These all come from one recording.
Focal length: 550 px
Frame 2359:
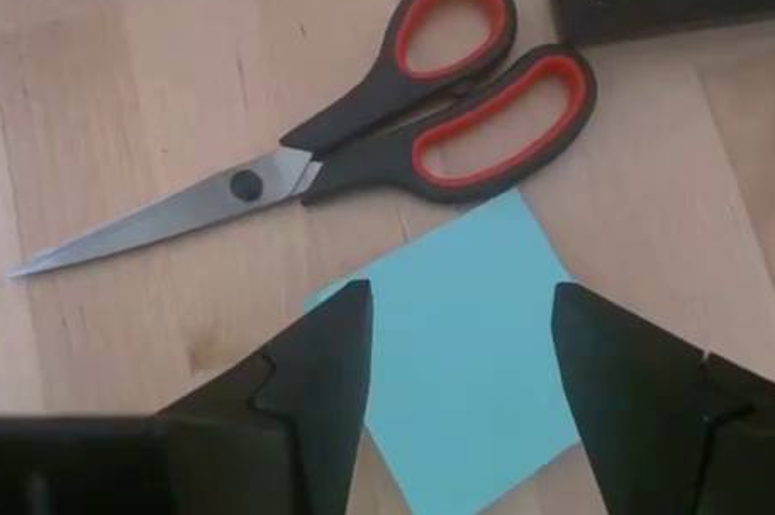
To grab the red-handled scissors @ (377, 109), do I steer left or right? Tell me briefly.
Left for the red-handled scissors @ (377, 109).
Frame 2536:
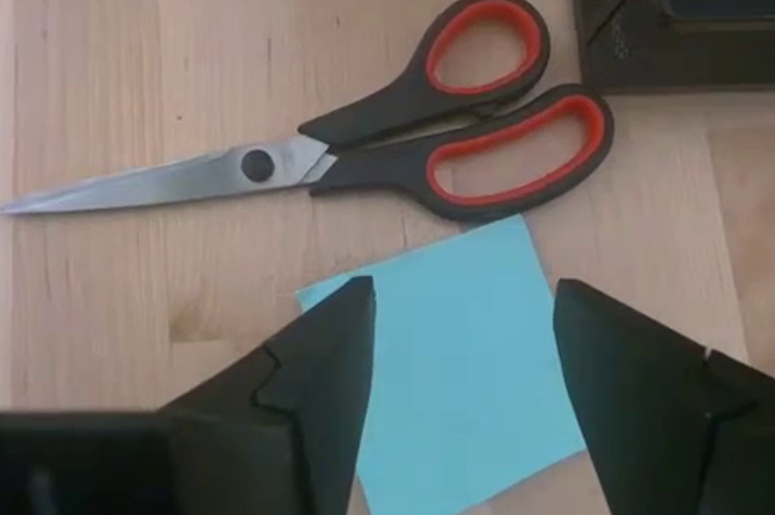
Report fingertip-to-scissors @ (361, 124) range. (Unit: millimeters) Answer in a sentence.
It's 90 mm.
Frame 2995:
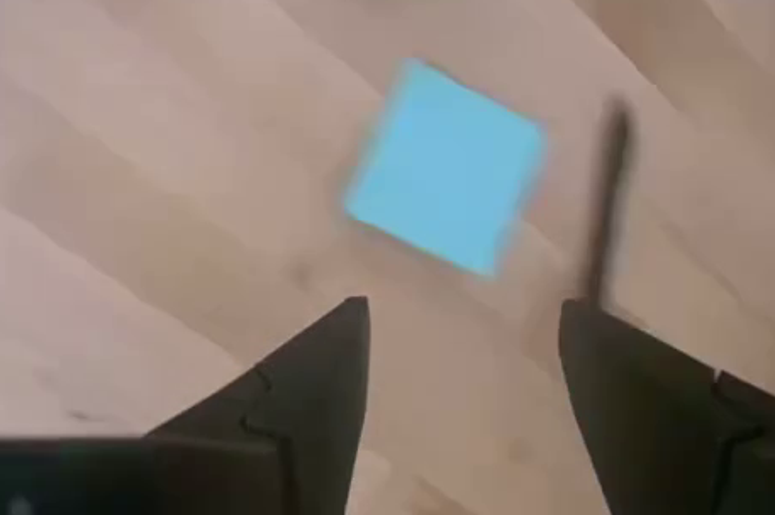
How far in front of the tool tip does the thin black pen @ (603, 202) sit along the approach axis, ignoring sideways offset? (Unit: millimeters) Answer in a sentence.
The thin black pen @ (603, 202) is 170 mm ahead.
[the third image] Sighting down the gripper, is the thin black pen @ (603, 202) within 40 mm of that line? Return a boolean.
false
